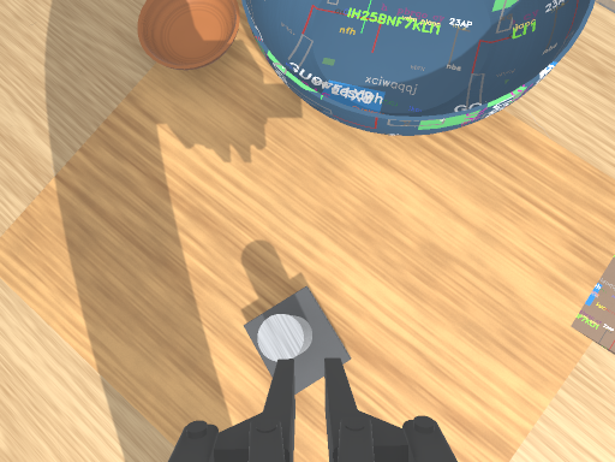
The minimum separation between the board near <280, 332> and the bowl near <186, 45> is 20.2 cm.
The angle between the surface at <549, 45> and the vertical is 23 deg.
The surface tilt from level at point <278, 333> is 0 deg.
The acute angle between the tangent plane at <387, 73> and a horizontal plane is 0 deg.
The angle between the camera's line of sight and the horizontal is 77 deg.
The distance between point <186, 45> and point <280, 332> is 27.7 cm.
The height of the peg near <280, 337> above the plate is 6.3 cm.
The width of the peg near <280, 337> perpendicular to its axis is 2.7 cm.
